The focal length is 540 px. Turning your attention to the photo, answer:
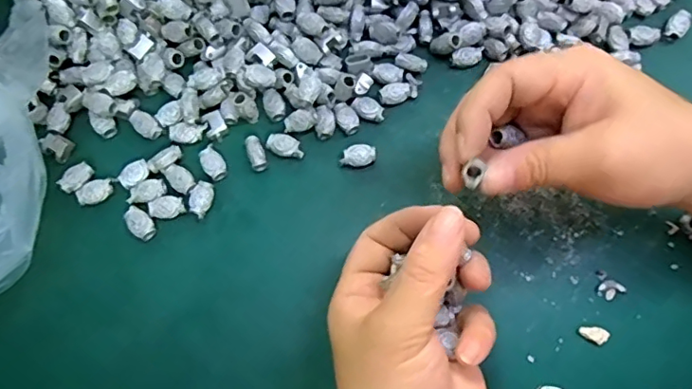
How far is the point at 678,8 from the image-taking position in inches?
13.72

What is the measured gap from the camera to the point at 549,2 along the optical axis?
0.34 m

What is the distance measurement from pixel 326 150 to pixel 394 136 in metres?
0.04

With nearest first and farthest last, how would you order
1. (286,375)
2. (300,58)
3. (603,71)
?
(603,71), (286,375), (300,58)

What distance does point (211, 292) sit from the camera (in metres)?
0.30

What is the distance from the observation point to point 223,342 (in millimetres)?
295

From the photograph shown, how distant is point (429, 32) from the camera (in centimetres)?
33.6

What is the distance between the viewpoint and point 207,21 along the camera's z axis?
0.32 meters

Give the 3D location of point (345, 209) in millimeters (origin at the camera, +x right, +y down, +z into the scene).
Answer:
(0, 9, 313)

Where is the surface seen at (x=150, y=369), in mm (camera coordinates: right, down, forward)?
(-106, 94, 292)

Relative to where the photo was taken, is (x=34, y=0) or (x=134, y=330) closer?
(x=134, y=330)

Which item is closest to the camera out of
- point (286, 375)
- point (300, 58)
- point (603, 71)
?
point (603, 71)

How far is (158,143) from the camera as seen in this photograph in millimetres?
320

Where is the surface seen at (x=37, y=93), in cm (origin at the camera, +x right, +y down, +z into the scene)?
(-18.4, -6.0, 32.3)

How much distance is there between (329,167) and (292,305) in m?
0.08

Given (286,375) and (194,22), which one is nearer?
(286,375)

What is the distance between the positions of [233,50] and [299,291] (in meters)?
0.15

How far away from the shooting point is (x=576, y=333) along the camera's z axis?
0.29 metres

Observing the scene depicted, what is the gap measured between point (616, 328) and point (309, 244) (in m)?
0.17

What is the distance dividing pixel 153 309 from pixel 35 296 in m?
0.06

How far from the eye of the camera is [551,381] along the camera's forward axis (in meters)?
0.29

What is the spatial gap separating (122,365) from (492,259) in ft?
0.69

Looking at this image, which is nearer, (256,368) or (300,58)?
(256,368)
